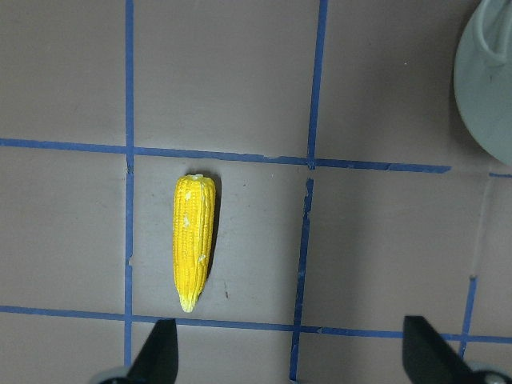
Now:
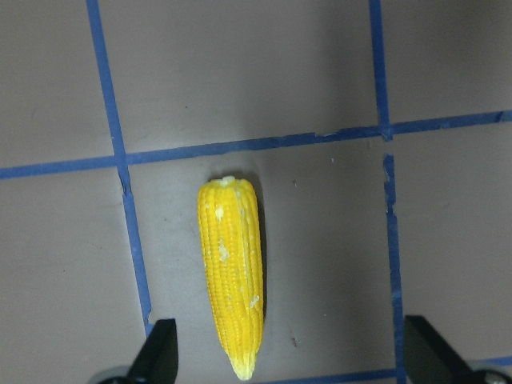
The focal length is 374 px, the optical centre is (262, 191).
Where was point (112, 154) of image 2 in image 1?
[124, 145]
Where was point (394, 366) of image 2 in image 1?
[292, 323]
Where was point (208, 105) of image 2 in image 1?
[195, 124]
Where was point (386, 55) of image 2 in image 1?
[317, 113]
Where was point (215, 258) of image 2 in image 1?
[180, 225]
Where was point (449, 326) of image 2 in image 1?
[334, 302]
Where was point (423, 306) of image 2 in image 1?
[319, 285]
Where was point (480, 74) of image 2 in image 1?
[377, 136]
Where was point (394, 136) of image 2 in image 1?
[316, 167]
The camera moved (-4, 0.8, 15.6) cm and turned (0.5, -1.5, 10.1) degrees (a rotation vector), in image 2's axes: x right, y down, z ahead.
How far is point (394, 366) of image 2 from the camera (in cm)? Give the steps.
In image 1: (292, 323)
Lens distortion: small
Without the rotation = (292, 323) rotated by (-0.5, 1.5, -10.1) degrees = (325, 319)
Shift in x = 325 − 394 = -69 px
Pixels from centre = 325 − 262 = 63 px
Depth = (focal length × move right − pixels from centre × move ahead) / shift = (374 × (-4) − 63 × 15.6) / (-69) = (-1496 − 982.8) / (-69) = -2478.8 / (-69) = 35.9 cm
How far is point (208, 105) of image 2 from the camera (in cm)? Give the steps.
In image 1: (195, 124)
Lens distortion: small
Without the rotation = (195, 124) rotated by (-0.5, 1.5, -10.1) degrees = (195, 139)
Shift in y = 139 − 105 = 34 px
Pixels from centre = 139 − 191 = -52 px
Depth = (focal length × move down − pixels from centre × move ahead) / shift = (374 × 0.8 − (-52) × 15.6) / 34 = (299.2 − (-811.2)) / 34 = 1110.4 / 34 = 32.7 cm
